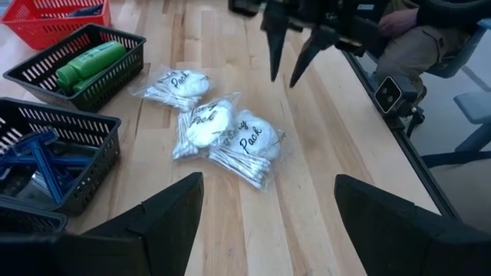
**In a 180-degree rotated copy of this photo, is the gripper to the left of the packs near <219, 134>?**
yes

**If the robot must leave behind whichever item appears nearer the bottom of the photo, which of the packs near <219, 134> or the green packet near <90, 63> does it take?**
the green packet

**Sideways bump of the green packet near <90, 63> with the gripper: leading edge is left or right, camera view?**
left

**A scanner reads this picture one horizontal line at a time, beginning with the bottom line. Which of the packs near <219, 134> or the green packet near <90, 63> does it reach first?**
the packs

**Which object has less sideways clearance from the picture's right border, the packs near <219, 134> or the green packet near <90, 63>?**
the packs

